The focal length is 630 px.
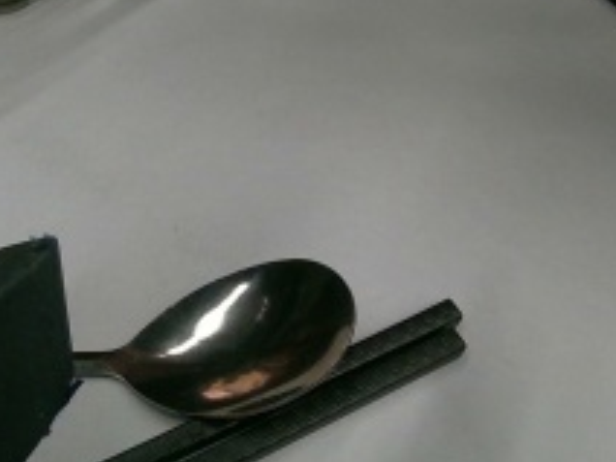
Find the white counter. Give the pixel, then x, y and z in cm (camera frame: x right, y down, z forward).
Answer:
(460, 117), at (5.2, -3.8, 21.3)

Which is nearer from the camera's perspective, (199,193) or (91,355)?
(91,355)

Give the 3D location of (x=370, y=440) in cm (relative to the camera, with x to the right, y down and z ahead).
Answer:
(1.4, 4.6, 13.9)

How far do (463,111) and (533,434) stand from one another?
0.369 ft

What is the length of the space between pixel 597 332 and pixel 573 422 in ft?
0.093

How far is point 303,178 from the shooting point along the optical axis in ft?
0.606

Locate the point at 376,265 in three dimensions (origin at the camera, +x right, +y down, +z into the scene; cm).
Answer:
(1.8, 0.9, 16.9)

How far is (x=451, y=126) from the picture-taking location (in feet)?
0.686

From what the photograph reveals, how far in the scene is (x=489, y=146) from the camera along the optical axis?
205 mm

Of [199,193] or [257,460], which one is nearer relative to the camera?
[257,460]

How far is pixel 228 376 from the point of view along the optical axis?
0.437ft

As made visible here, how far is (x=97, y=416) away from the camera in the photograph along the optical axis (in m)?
0.134

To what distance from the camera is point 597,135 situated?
216mm

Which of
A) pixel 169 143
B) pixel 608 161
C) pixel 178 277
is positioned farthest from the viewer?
pixel 608 161

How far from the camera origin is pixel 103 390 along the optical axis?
0.451 ft

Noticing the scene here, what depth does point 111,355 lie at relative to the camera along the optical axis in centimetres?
14.1

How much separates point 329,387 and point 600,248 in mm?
96

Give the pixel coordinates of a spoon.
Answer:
(242, 338)

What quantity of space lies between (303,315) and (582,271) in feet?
0.290
